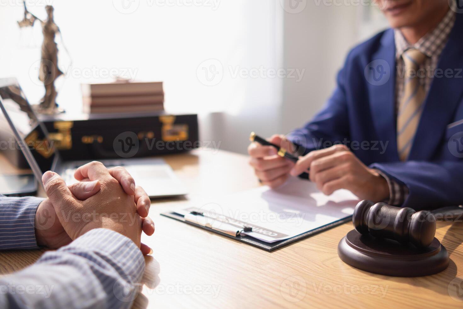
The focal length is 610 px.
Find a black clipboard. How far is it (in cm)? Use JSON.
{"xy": [258, 241], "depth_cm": 70.5}
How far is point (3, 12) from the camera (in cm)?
123.4
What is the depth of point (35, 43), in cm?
110.7
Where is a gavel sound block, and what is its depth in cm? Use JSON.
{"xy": [393, 241], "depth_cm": 66.8}
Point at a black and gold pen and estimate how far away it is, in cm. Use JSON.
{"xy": [278, 150], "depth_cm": 92.8}
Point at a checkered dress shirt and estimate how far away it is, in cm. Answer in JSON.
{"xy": [426, 72], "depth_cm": 100.4}
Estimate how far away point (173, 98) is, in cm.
149.5
